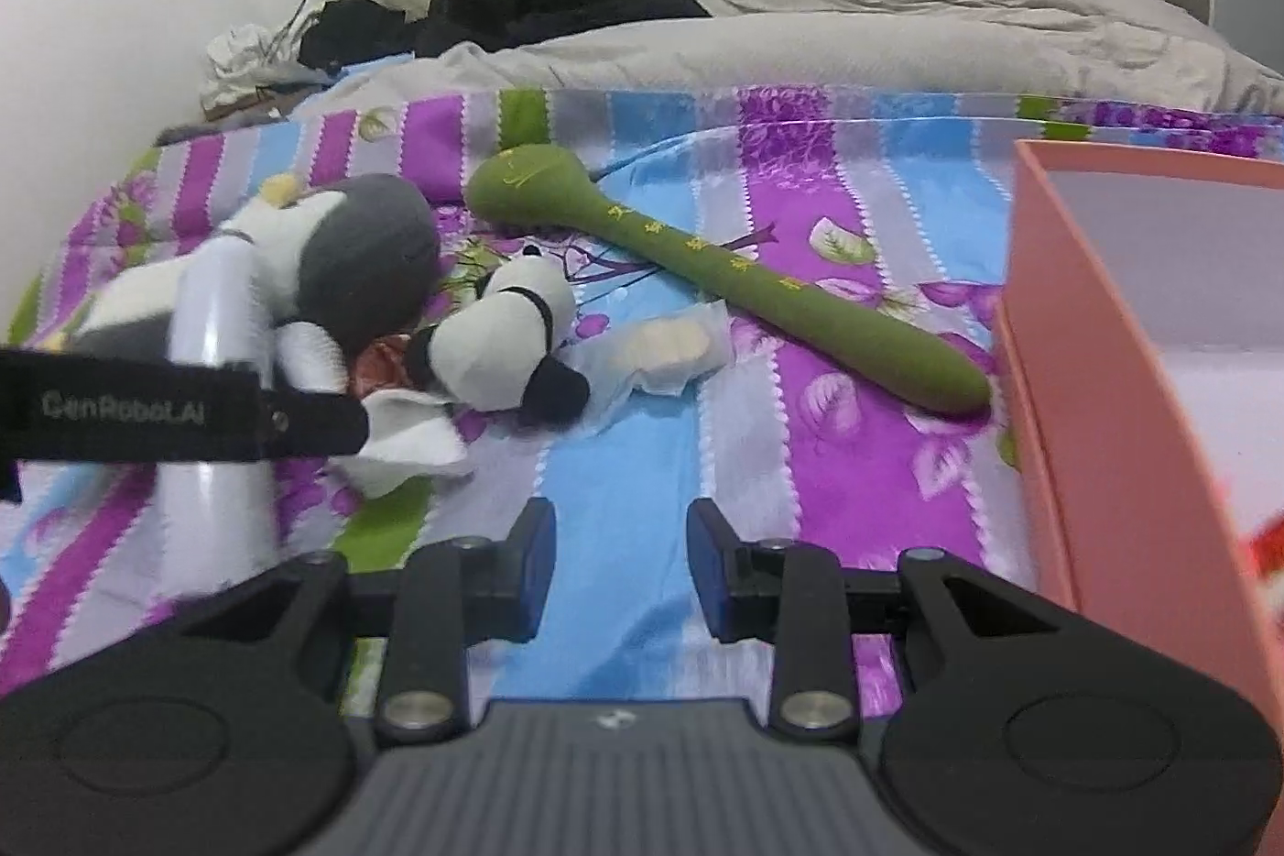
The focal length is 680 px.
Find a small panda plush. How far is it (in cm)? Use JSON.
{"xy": [488, 353], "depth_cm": 32.9}
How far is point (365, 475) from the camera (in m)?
0.32
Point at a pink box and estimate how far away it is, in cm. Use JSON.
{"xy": [1169, 316], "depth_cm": 27.8}
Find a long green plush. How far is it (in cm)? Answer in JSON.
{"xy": [528, 183], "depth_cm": 52.2}
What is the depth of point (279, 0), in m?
1.80
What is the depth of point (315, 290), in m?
0.38
